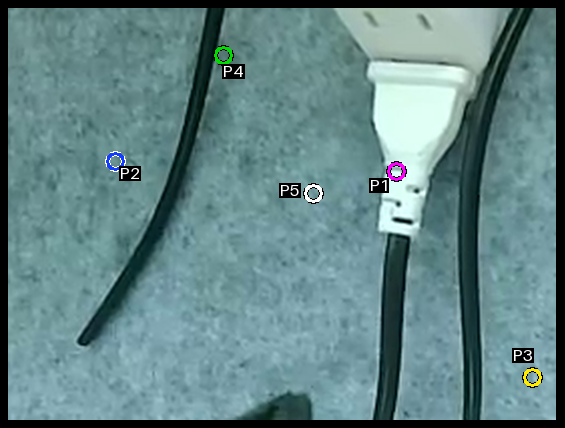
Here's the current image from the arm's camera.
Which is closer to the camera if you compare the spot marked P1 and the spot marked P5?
Looks like the spot marked P1.
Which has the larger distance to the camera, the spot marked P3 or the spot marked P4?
The spot marked P4 is further away.
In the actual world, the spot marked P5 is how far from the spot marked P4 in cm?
It comes to 4.5 centimetres.
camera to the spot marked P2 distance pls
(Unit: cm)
The camera is 26.2 centimetres from the spot marked P2.
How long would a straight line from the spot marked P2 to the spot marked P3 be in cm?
approx 13.0 centimetres
